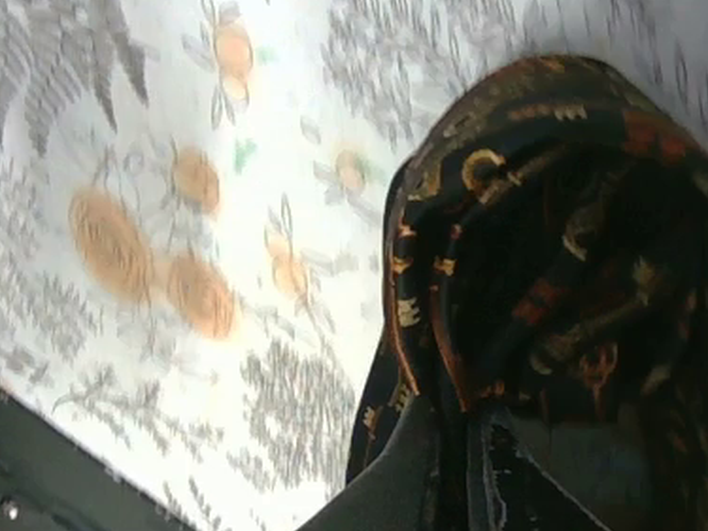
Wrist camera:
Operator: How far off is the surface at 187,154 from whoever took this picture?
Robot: Roughly 235 millimetres.
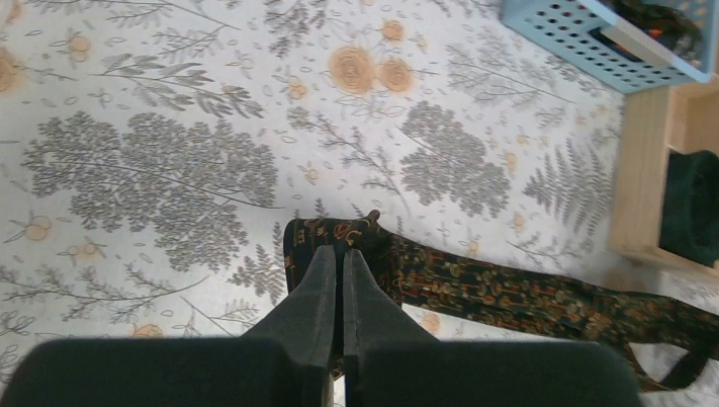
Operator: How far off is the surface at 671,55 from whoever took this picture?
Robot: Roughly 402 millimetres.
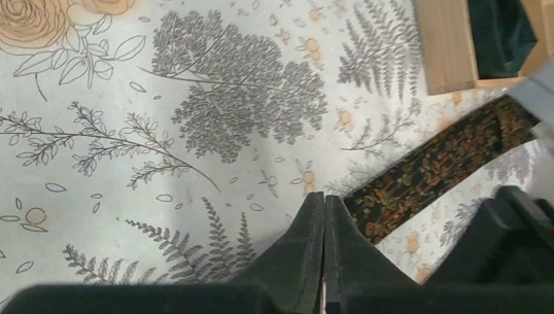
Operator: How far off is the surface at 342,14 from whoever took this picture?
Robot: Roughly 344 millimetres.
